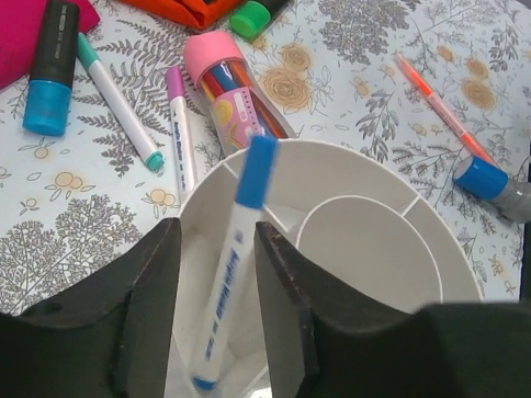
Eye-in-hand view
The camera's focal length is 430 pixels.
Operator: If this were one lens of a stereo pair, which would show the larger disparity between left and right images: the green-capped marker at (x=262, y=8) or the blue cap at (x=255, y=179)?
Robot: the blue cap
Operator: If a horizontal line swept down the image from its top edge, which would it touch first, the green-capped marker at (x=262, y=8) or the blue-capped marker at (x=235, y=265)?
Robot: the green-capped marker
